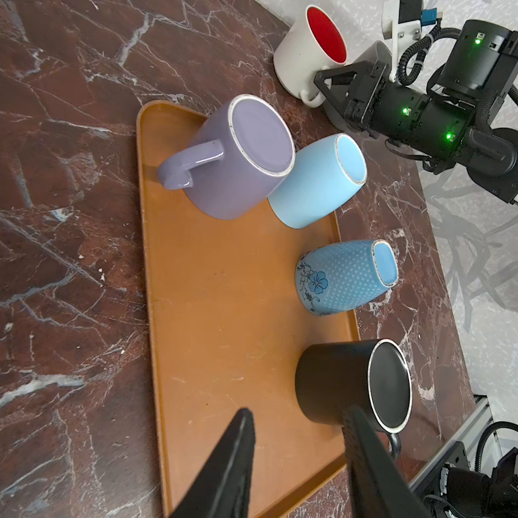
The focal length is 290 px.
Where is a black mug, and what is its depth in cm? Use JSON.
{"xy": [353, 385], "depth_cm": 27.3}
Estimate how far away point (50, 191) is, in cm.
21.8
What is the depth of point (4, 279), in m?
0.190
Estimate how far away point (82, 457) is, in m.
0.195
